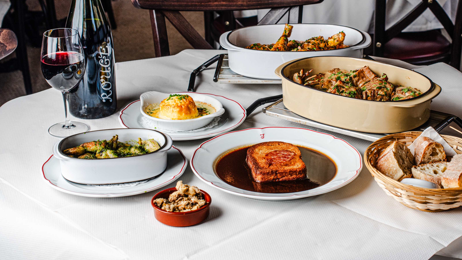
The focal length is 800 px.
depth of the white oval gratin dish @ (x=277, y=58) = 153 cm
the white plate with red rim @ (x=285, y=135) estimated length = 26 cm
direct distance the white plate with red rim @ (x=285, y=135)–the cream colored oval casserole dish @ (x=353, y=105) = 12 cm
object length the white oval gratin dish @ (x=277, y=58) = 29 cm
